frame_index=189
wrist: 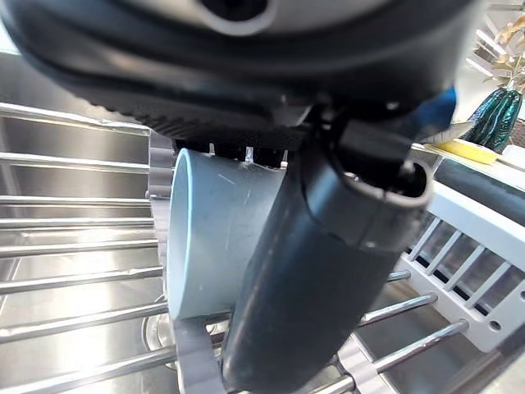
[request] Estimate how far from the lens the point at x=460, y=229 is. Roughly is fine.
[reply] 22 cm.
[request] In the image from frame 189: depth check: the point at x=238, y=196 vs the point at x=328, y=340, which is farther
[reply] The point at x=238, y=196.
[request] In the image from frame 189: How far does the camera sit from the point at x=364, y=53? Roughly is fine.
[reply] 4 cm.
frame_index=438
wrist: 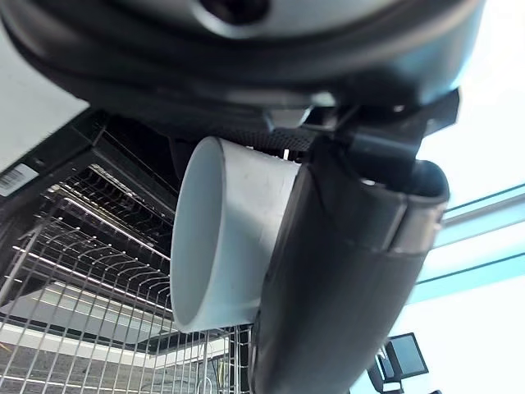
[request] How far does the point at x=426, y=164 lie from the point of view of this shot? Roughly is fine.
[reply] 6 cm.
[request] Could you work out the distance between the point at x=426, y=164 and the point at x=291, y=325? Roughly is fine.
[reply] 5 cm.
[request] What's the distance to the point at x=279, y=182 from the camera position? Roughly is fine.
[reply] 10 cm.
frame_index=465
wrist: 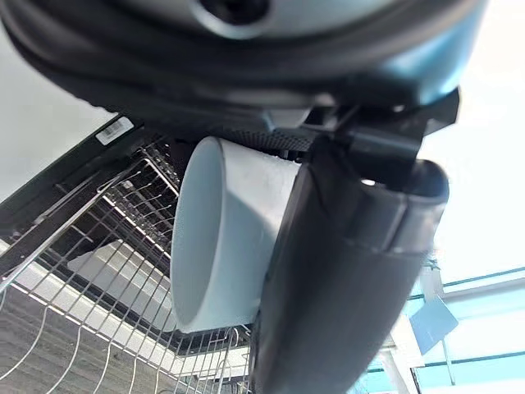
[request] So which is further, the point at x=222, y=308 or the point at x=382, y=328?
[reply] The point at x=222, y=308.
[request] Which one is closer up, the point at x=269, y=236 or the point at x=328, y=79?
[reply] The point at x=328, y=79.
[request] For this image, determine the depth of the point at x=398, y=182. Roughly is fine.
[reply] 6 cm.
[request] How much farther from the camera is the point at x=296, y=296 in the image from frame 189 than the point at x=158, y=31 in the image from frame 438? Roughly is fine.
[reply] 2 cm.
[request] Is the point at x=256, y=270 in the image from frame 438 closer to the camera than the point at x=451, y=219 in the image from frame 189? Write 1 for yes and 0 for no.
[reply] 1
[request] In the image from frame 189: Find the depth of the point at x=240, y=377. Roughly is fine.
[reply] 8 cm.
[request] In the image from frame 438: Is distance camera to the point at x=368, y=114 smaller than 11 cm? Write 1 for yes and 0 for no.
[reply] 1
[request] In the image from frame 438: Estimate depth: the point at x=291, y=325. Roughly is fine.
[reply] 7 cm.
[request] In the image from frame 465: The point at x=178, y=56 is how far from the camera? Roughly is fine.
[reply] 5 cm.
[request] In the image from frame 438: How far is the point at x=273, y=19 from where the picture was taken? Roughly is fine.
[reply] 4 cm.
